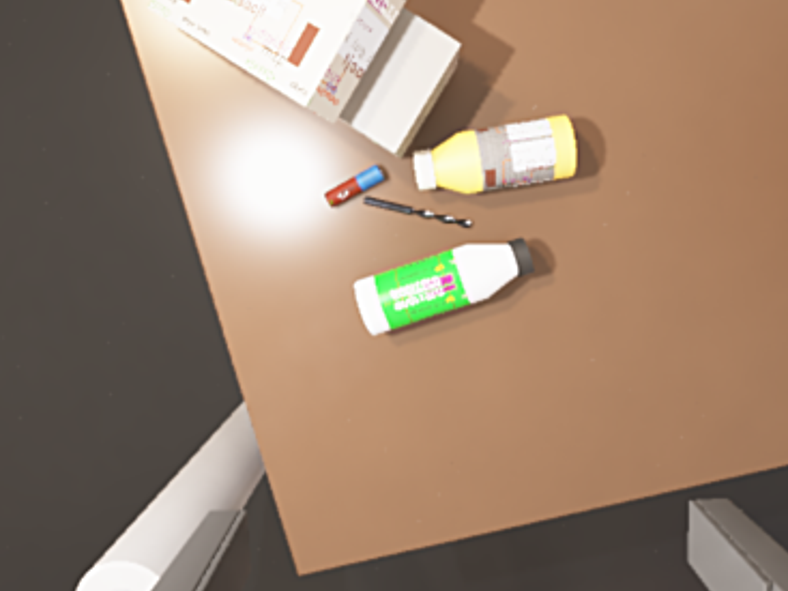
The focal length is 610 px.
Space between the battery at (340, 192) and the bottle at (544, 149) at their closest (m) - 0.03 metres
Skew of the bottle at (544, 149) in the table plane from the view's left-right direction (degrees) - 9 degrees
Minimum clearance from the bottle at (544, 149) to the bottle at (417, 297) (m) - 0.04 metres
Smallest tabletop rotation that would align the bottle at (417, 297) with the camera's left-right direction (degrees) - 19 degrees
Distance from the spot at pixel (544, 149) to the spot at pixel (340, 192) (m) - 0.16 metres
